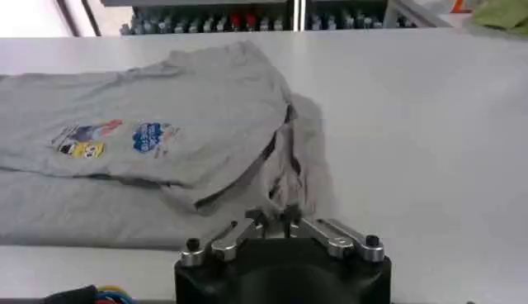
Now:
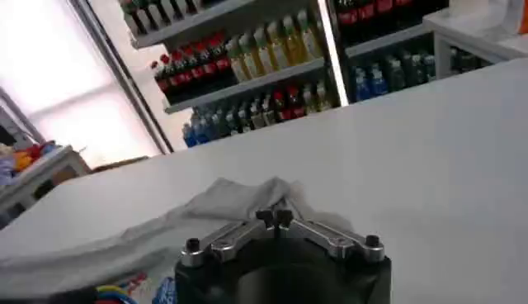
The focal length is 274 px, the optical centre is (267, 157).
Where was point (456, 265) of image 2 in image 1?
[385, 137]
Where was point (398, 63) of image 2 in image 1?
[351, 20]
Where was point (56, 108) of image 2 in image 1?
out of view
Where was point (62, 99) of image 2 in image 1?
out of view
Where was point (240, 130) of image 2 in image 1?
hidden
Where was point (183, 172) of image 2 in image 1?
[145, 54]
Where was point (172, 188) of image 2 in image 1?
[133, 65]
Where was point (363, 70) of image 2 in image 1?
[320, 19]
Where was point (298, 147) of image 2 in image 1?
[268, 53]
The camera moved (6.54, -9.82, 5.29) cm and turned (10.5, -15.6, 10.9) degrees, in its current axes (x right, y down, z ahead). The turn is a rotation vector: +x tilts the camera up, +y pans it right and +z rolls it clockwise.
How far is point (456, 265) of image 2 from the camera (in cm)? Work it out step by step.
Match in image 1: (385, 137)
Lens distortion: small
Without the rotation = (385, 137) rotated by (-10.5, 15.6, -10.9) degrees = (485, 155)
Disparity in y = 155 - 265 = -110 px
Pixels from centre = 155 - 157 = -2 px
Depth = (focal length * move down - pixels from centre * move ahead) / disparity = (274 * (-9.82) - (-2) * 5.29) / (-110) = (-2690.68 - (-10.58)) / (-110) = -2680.1 / (-110) = 24.4 cm
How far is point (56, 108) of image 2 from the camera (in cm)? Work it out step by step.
Match in image 1: out of view, so can't triangulate
Depth by eye ~ 241.9 cm
